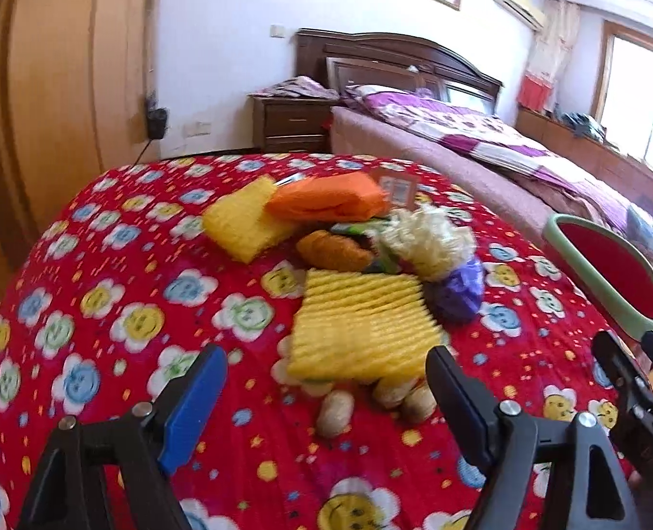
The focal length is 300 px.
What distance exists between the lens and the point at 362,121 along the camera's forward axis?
142.1 centimetres

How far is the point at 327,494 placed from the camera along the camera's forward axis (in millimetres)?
100

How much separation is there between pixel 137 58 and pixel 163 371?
4.608 ft

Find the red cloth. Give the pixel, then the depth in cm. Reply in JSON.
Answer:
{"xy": [137, 249], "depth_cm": 22.4}

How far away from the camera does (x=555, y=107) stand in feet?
7.399

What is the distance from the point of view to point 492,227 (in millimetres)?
315

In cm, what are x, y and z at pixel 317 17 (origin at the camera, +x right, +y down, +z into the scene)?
(-6.5, -165.4, 147.4)

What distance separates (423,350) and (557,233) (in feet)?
0.944

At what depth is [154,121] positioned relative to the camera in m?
1.189

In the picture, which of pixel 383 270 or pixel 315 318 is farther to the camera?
pixel 383 270

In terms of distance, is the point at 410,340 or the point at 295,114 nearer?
the point at 410,340

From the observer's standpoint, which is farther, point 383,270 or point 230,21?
point 230,21

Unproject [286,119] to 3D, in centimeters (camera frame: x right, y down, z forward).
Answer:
(-22.9, -83.8, 155.2)

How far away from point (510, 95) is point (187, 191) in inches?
137.62

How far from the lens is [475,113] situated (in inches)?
75.82

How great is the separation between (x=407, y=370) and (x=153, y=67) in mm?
1869

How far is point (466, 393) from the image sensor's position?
7.7 cm

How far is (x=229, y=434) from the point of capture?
0.391ft
